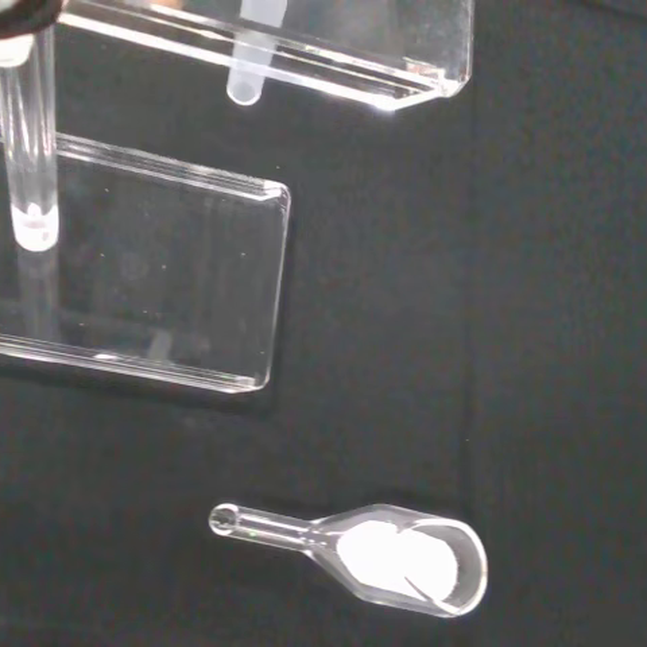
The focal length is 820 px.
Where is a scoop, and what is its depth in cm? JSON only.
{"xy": [396, 561], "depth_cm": 31.3}
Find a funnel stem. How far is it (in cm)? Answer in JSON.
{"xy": [248, 70], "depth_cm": 17.0}
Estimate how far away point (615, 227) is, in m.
0.408
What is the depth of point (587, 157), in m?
0.419
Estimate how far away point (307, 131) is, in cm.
38.1
